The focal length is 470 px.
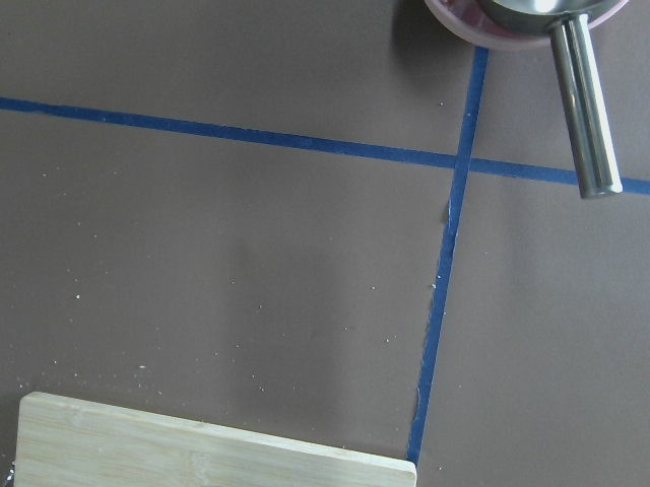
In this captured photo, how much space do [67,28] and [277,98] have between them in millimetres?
186

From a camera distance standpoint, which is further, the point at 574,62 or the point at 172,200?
the point at 172,200

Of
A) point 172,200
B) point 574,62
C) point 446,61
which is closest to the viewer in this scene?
point 574,62

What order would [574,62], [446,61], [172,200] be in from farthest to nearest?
[172,200], [446,61], [574,62]

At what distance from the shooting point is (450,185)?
0.36 meters

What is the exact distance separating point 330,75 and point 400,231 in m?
0.13

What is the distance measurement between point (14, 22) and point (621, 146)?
0.49m

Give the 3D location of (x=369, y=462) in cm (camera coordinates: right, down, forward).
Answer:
(3.4, 17.3, 36.8)

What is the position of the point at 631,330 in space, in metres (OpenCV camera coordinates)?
(0.227, 0.066, 0.349)

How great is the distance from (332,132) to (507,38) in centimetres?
13.9

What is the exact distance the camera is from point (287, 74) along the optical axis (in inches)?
14.38

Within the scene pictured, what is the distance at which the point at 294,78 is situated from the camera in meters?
0.36

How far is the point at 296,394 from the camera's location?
1.256 ft

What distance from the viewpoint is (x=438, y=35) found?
1.150ft

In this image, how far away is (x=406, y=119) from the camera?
0.36 m

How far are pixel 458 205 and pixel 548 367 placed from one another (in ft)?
0.47

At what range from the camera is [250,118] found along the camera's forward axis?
0.37 meters

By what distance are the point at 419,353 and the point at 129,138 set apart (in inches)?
11.47

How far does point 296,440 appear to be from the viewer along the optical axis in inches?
15.07

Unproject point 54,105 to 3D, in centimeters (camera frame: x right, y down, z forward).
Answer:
(-22.6, -11.4, 39.0)

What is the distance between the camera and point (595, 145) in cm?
23.8
